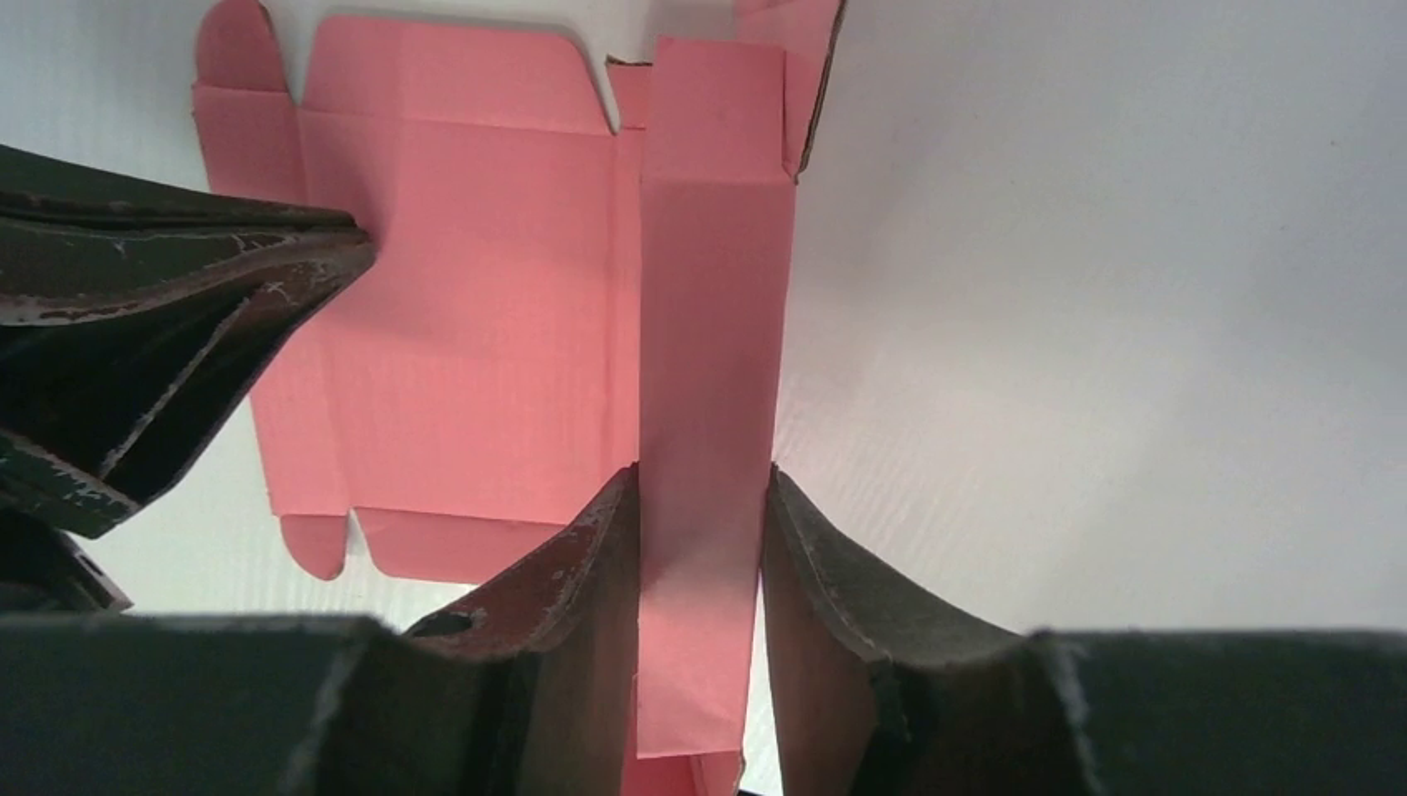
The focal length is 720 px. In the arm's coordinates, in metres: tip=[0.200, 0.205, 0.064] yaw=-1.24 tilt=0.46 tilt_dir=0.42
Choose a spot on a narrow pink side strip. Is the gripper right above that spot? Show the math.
Narrow pink side strip: pixel (710, 330)
Spot straight below the gripper: (701, 479)
Gap right in the image ≈ 0.003 m
Gap up in the image ≈ 0.038 m
Image right, in the arm's axes = (cos(yaw), sin(yaw)) = (cos(-1.24), sin(-1.24)) = (0.325, -0.946)
Image up, in the arm's axes = (-sin(yaw), cos(yaw)) = (0.946, 0.325)
Move = gap right × image right + gap up × image up = 0.003 × (0.325, -0.946) + 0.038 × (0.946, 0.325) = (0.037, 0.010) m
New position = tip + move = (0.200, 0.205) + (0.037, 0.010) = (0.237, 0.215) m
Distance to move = √(0.037² + 0.010²) = 0.038 m
Lined up (within 0.02 m)? 0.038 ≥ 0.02, so no
